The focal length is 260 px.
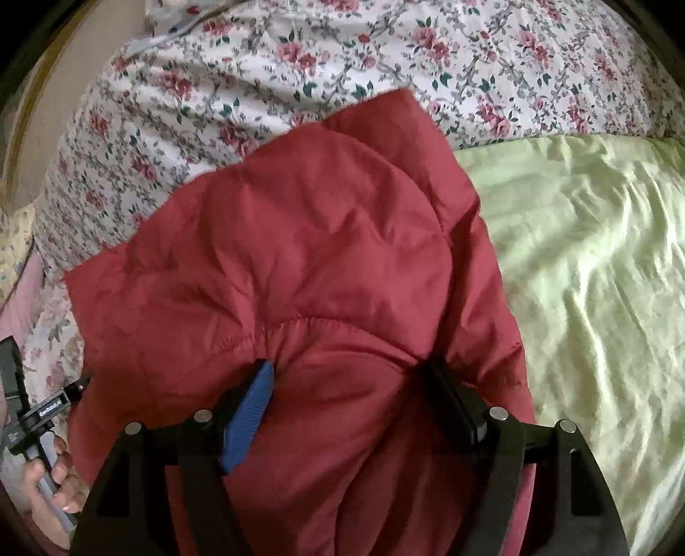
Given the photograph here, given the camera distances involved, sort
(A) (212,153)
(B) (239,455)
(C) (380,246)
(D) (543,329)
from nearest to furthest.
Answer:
(B) (239,455) → (C) (380,246) → (D) (543,329) → (A) (212,153)

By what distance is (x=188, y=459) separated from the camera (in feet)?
0.163

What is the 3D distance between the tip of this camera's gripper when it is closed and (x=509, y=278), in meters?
0.122

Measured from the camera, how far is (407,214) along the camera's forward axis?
4.40 inches

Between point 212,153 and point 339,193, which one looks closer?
point 339,193

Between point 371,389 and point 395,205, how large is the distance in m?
0.079

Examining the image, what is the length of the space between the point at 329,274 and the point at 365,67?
24.6 centimetres

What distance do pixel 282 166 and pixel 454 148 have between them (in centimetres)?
22.6

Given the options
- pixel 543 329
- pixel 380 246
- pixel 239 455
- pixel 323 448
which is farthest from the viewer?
pixel 543 329

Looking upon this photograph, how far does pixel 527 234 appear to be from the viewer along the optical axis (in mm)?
167

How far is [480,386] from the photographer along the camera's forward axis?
0.094 meters

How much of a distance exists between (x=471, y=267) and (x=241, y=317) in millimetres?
105

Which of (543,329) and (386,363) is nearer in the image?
(386,363)

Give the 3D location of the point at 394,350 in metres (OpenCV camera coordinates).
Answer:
(0.019, 0.024, 0.104)

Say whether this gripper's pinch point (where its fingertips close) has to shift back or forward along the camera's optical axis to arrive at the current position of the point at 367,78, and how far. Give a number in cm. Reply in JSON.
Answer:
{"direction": "forward", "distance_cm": 7.4}

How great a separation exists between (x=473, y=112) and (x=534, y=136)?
0.089 meters

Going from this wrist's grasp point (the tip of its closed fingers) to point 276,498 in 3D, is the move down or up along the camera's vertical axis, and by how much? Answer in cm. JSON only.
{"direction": "down", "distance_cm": 4.3}

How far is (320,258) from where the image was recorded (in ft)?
0.360

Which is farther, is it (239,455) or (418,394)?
(418,394)

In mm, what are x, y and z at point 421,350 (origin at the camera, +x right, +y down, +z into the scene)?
(30, 24, 103)

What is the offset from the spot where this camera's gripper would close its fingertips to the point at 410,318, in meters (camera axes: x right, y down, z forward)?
(0.024, -0.026, -0.025)

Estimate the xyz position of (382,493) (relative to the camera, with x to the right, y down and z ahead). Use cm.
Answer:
(1.4, 7.6, 7.8)

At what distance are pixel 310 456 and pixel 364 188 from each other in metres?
0.116

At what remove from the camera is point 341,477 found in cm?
8.4

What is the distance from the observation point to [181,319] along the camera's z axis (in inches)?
4.47

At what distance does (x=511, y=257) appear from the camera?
0.163 metres

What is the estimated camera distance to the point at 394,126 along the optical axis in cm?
11.7
